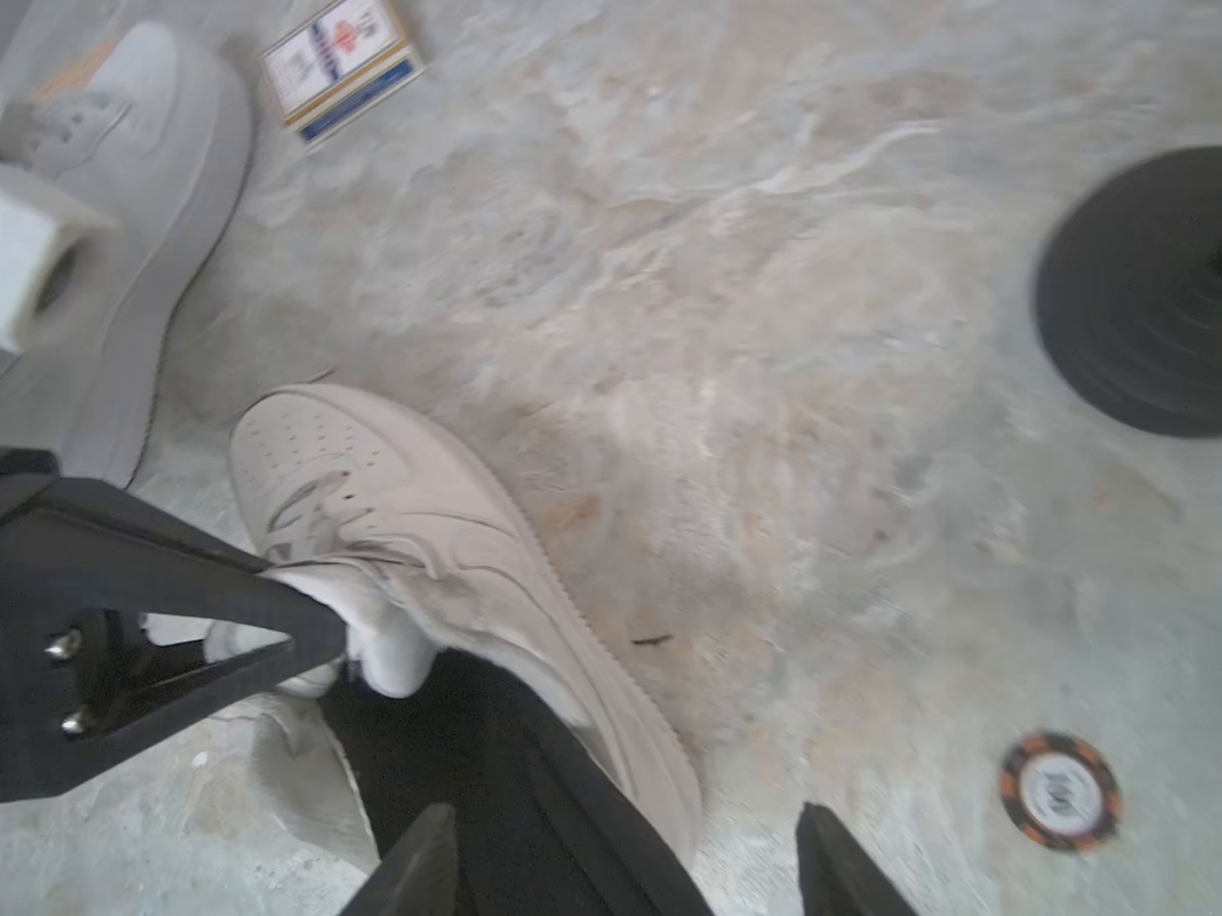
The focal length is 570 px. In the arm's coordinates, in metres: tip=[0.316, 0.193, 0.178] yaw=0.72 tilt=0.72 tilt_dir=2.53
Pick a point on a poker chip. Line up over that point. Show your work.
Poker chip: pixel (1059, 790)
Where the gripper would land: (702, 720)
Offset right in the image ≈ 0.138 m
Offset up in the image ≈ -0.021 m
Image right, in the arm's axes = (cos(yaw), sin(yaw)) = (cos(0.72), sin(0.72)) = (0.752, 0.659)
Image up, in the arm's axes = (-sin(yaw), cos(yaw)) = (-0.659, 0.752)
Move = offset right · image right + offset up · image up = 0.138 · (0.752, 0.659) + (-0.021) · (-0.659, 0.752) = (0.118, 0.075) m
Goal = tip + move = (0.316, 0.193) + (0.118, 0.075) = (0.434, 0.268) m
Distance to move = √(0.118² + 0.075²) = 0.140 m
Lined up already (within 0.02 m)? 0.140 ≥ 0.02, so no
